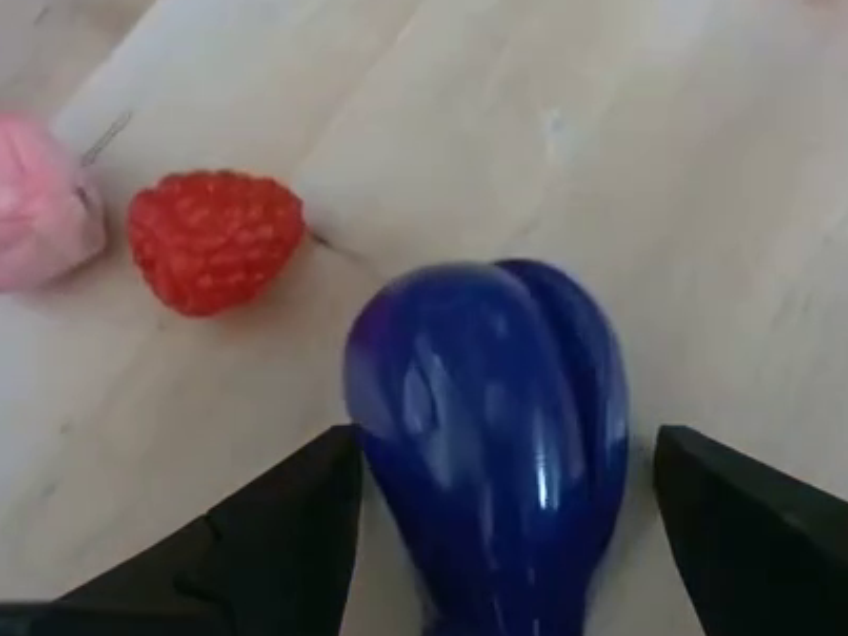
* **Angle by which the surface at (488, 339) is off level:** 7°
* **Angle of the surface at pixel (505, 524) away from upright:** 72°
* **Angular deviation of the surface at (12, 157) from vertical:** 67°
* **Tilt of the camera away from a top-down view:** 17°
